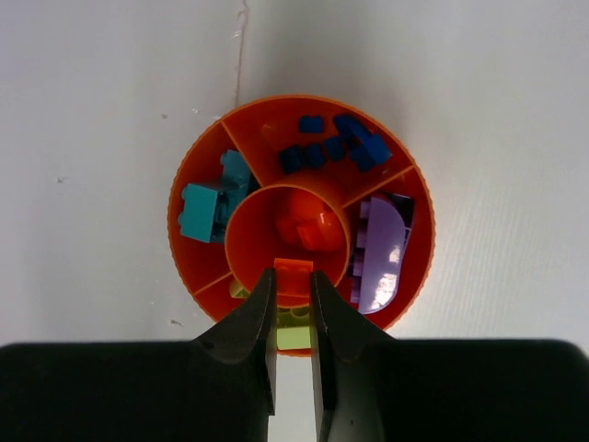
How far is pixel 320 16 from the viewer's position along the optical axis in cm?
25.6

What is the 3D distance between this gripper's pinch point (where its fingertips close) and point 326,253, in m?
0.069

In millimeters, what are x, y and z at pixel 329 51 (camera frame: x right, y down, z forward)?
(20, -126, 261)

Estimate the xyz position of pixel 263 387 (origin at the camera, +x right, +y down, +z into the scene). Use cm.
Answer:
(-0.8, 3.2, 7.2)

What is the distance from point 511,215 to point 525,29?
126mm

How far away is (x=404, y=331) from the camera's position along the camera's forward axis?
11.77 inches

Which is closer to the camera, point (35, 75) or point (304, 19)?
point (304, 19)

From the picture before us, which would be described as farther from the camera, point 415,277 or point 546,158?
point 546,158

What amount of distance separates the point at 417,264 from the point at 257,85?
0.579 feet

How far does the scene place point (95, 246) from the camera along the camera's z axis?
0.319m

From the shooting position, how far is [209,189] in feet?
0.667

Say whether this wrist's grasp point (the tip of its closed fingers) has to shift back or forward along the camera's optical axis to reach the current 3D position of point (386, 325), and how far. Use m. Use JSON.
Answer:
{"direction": "forward", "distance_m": 0.051}

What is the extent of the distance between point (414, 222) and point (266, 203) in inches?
3.32

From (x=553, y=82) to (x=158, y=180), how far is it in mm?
300

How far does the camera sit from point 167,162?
11.48 inches

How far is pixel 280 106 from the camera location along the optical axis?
200 mm

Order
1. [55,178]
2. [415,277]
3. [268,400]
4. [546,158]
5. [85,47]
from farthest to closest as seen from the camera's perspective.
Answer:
[55,178] → [85,47] → [546,158] → [415,277] → [268,400]

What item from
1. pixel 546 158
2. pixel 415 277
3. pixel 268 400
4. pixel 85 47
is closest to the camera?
pixel 268 400

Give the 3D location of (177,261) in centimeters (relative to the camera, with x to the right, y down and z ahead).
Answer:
(-7.3, 2.1, 21.2)

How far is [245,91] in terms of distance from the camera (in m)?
0.274

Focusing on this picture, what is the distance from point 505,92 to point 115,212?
12.51 inches

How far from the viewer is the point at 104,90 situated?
0.940 feet

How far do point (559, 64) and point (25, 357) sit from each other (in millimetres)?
313

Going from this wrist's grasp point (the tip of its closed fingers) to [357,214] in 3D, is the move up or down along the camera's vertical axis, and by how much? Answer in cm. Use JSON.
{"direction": "up", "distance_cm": 2.8}

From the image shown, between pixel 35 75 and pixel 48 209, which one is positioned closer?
pixel 35 75

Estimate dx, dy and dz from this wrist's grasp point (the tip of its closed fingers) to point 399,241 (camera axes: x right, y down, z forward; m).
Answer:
(0.052, -0.013, 0.034)

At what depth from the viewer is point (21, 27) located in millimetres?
285
